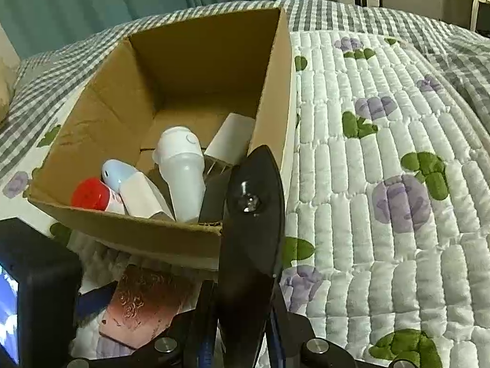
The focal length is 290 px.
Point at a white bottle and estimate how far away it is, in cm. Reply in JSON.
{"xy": [181, 167], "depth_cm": 24.7}
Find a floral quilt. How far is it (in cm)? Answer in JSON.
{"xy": [405, 229], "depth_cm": 16.5}
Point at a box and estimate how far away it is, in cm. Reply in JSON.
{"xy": [166, 116], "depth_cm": 33.9}
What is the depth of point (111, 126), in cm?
27.9
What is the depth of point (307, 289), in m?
0.193
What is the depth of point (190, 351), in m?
0.075
